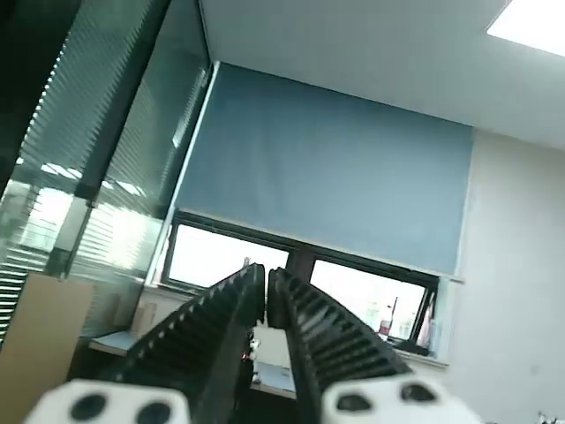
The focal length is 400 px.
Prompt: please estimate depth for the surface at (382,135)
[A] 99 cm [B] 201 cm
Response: B

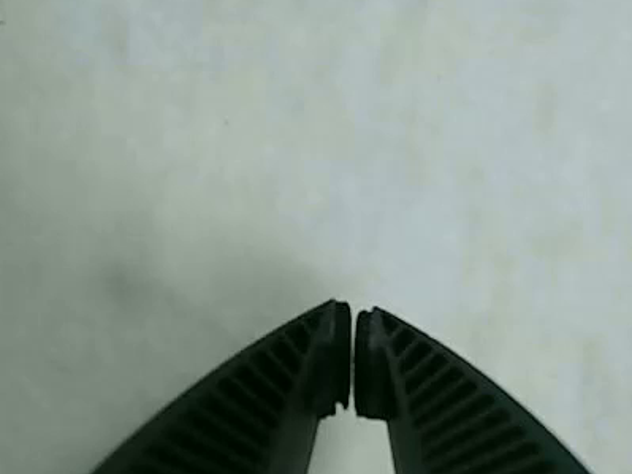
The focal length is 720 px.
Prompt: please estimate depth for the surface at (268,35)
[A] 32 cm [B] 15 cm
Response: B

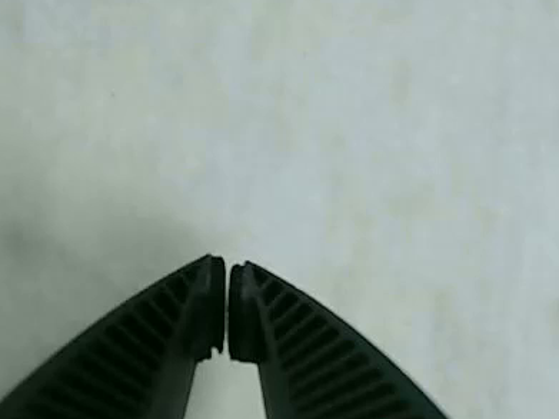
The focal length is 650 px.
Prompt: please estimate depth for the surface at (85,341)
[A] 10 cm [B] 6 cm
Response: A

